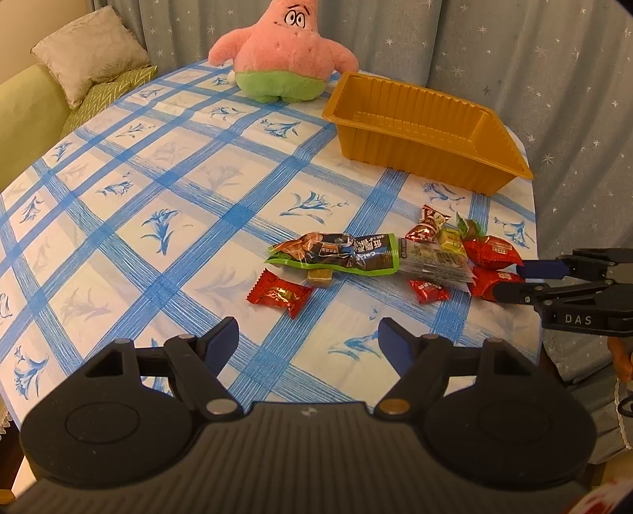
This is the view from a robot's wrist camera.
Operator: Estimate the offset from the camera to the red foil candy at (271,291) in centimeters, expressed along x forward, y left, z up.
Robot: (23.3, 3.0, -3.3)
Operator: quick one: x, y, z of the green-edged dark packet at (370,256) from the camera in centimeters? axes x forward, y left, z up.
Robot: (24.3, -5.2, -0.5)
